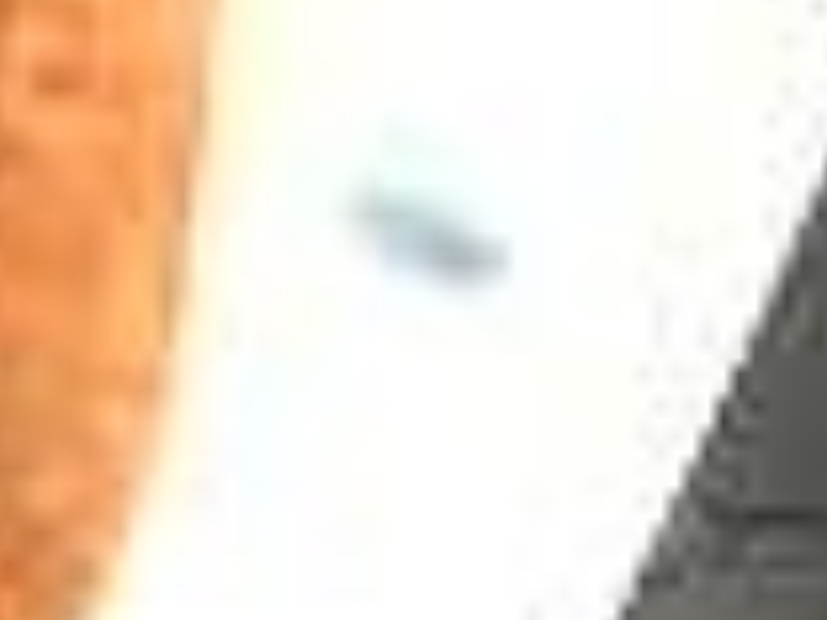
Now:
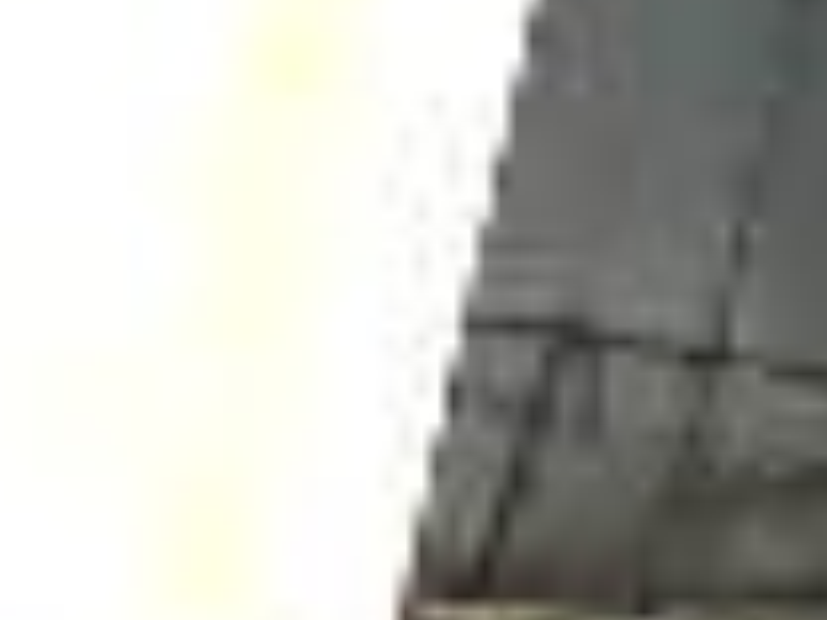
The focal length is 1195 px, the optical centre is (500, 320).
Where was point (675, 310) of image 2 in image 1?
hidden
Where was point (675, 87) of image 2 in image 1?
hidden
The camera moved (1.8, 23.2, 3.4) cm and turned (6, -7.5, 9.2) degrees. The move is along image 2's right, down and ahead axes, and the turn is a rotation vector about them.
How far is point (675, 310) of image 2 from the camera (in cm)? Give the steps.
In image 1: hidden, so can't triangulate
Depth by eye ≈ 109.6 cm
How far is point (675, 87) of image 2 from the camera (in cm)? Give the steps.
In image 1: hidden, so can't triangulate
Depth by eye ≈ 103.4 cm
